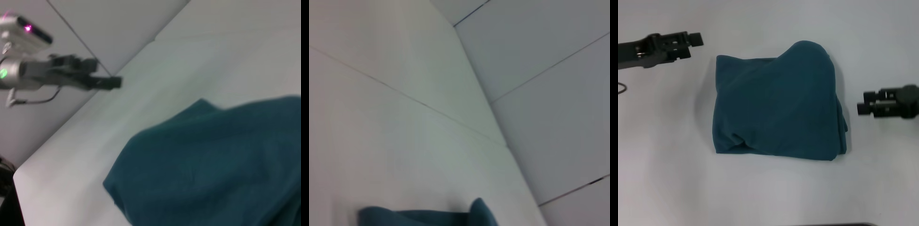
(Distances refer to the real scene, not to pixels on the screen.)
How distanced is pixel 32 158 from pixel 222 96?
599 mm

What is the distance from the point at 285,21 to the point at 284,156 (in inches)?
13.29

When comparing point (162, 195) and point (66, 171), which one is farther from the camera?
point (66, 171)

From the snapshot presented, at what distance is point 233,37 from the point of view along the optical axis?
0.625 meters

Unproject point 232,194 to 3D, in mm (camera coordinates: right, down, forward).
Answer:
(85, 86, 308)

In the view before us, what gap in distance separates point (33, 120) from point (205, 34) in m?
0.556

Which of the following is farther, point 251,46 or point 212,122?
point 251,46

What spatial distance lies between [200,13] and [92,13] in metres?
0.329

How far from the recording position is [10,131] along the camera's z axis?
837mm

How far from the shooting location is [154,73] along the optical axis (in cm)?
74.3

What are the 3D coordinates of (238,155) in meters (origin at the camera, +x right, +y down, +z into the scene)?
(0.104, 0.050, 0.349)

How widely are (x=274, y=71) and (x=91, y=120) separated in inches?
18.87

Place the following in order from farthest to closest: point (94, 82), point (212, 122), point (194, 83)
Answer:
point (194, 83)
point (94, 82)
point (212, 122)

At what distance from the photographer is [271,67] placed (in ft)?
1.530

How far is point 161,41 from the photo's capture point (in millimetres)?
891

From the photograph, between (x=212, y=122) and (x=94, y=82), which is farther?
(x=94, y=82)

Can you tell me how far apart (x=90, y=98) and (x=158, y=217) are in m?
0.655

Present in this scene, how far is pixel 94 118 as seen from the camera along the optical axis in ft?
2.535

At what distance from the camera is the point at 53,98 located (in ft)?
2.857

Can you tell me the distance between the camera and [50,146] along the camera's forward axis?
0.814m

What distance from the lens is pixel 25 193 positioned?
26.67 inches

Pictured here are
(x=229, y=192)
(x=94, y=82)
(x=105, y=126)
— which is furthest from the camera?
(x=105, y=126)

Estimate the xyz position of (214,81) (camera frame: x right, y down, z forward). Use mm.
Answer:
(116, -63, 540)
